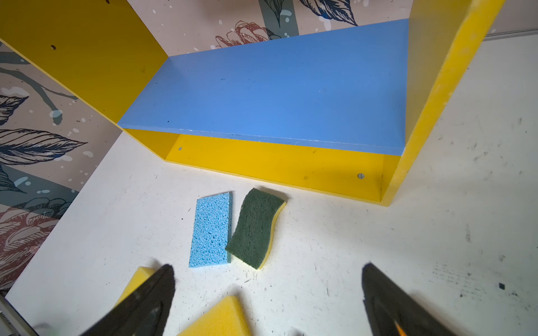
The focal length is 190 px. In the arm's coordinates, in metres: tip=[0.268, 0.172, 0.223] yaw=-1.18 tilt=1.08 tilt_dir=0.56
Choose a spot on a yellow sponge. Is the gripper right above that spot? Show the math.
Yellow sponge: pixel (223, 321)
Spot straight below the gripper: (314, 292)
Gap right in the image ≈ -0.125 m
Gap up in the image ≈ -0.032 m
Image right, in the arm's axes = (cos(yaw), sin(yaw)) = (cos(-1.18), sin(-1.18)) = (0.381, -0.925)
Image up, in the arm's axes = (-sin(yaw), cos(yaw)) = (0.925, 0.381)
Move = gap right × image right + gap up × image up = -0.125 × (0.381, -0.925) + (-0.032) × (0.925, 0.381) = (-0.077, 0.103) m
Target = tip + move = (0.268, 0.172) + (-0.077, 0.103) = (0.191, 0.275) m
Distance to move = √((-0.077)² + 0.103²) = 0.129 m
Lined up (within 0.02 m)? 0.129 ≥ 0.02, so no
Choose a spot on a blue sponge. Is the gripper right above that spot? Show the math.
Blue sponge: pixel (213, 207)
Spot straight below the gripper: (314, 292)
Gap right in the image ≈ -0.174 m
Gap up in the image ≈ 0.132 m
Image right, in the arm's axes = (cos(yaw), sin(yaw)) = (cos(-1.18), sin(-1.18)) = (0.381, -0.925)
Image up, in the arm's axes = (-sin(yaw), cos(yaw)) = (0.925, 0.381)
Move = gap right × image right + gap up × image up = -0.174 × (0.381, -0.925) + 0.132 × (0.925, 0.381) = (0.056, 0.211) m
Target = tip + move = (0.268, 0.172) + (0.056, 0.211) = (0.324, 0.383) m
Distance to move = √(0.056² + 0.211²) = 0.218 m
Lined up (within 0.02 m)? 0.218 ≥ 0.02, so no
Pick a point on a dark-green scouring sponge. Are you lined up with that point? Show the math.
Dark-green scouring sponge: pixel (251, 242)
Spot straight below the gripper: (314, 292)
Gap right in the image ≈ -0.089 m
Gap up in the image ≈ 0.064 m
Image right, in the arm's axes = (cos(yaw), sin(yaw)) = (cos(-1.18), sin(-1.18)) = (0.381, -0.925)
Image up, in the arm's axes = (-sin(yaw), cos(yaw)) = (0.925, 0.381)
Move = gap right × image right + gap up × image up = -0.089 × (0.381, -0.925) + 0.064 × (0.925, 0.381) = (0.025, 0.107) m
Target = tip + move = (0.268, 0.172) + (0.025, 0.107) = (0.293, 0.279) m
Distance to move = √(0.025² + 0.107²) = 0.110 m
Lined up (within 0.02 m)? 0.110 ≥ 0.02, so no
